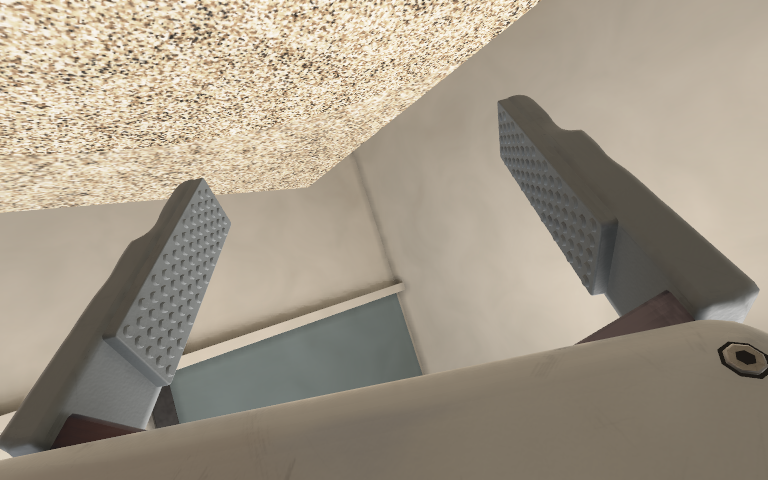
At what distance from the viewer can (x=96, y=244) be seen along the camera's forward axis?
1672mm

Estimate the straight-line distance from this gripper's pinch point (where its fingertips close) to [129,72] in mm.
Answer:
664

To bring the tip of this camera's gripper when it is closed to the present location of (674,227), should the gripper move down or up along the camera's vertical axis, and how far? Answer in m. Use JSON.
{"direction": "down", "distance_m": 0.024}

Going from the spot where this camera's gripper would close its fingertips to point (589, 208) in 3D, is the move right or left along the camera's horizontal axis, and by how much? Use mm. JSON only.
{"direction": "right", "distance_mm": 54}

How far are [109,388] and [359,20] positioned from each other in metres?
0.717

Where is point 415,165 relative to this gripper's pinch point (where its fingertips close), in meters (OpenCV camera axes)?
(0.198, -0.416, 2.211)

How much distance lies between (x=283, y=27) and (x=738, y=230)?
5.160 ft

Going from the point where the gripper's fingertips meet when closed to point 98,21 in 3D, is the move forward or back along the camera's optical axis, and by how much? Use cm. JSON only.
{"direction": "forward", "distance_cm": 37.4}

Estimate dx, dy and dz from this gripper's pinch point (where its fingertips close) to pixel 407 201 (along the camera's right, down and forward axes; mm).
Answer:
(156, -212, 2305)

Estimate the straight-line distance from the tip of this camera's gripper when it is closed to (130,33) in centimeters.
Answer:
59.4

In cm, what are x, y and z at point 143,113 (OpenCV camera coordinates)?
(-44.9, -23.6, 73.9)

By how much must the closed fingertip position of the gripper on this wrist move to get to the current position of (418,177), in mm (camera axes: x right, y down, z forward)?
(216, -345, 2209)

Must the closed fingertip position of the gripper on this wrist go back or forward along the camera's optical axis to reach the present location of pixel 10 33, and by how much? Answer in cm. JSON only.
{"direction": "forward", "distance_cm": 35.1}

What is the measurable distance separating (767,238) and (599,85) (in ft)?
2.569

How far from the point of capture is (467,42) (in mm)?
856

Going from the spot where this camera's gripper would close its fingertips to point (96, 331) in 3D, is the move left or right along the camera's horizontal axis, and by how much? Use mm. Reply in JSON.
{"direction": "left", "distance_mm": 53}

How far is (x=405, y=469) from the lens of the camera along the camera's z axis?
40mm

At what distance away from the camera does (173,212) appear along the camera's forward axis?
12.5 centimetres

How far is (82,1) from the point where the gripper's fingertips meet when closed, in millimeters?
560

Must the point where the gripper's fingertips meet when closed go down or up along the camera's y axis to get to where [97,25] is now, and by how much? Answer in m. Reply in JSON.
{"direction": "up", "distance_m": 0.257}
